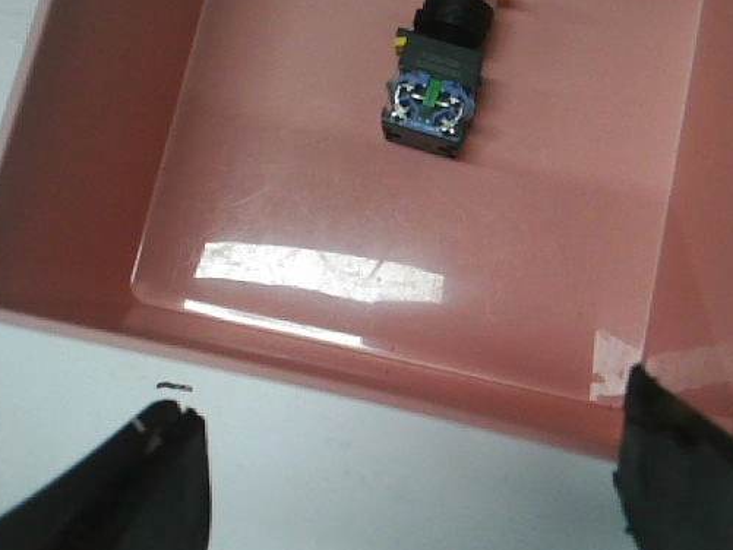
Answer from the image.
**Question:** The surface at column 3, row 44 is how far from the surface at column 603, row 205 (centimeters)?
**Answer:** About 27.9 cm apart.

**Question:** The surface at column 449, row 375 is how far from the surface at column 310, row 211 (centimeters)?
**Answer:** About 9.1 cm apart.

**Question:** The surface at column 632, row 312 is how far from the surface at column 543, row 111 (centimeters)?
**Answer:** About 9.5 cm apart.

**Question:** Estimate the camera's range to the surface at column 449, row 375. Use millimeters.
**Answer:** The surface at column 449, row 375 sits about 298 mm away.

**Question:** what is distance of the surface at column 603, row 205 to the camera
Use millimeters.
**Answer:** Roughly 306 mm.

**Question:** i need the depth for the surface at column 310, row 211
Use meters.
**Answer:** I'd estimate 0.311 m.

